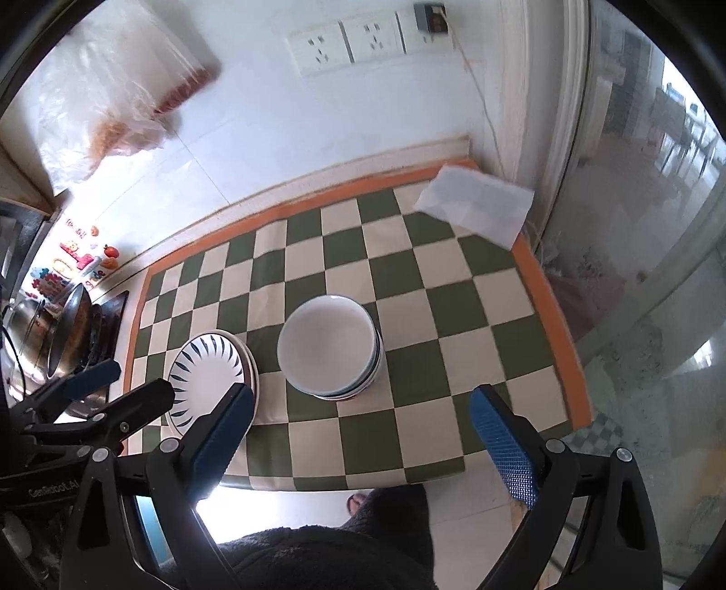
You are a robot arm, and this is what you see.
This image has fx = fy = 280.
Q1. What's the depth to point x=336, y=339? Tell me briefly.
A1. Point x=336, y=339 is at a depth of 30.8 cm.

Q2. Nearer to camera: point x=410, y=159, or point x=468, y=501? Tell me briefly.
A2. Checking point x=410, y=159 against point x=468, y=501, the one with less depth is point x=410, y=159.

Q3. What distance separates point x=262, y=342 from the camera? Tell me briefly.
A3. Looking through the camera, point x=262, y=342 is about 43.0 cm away.

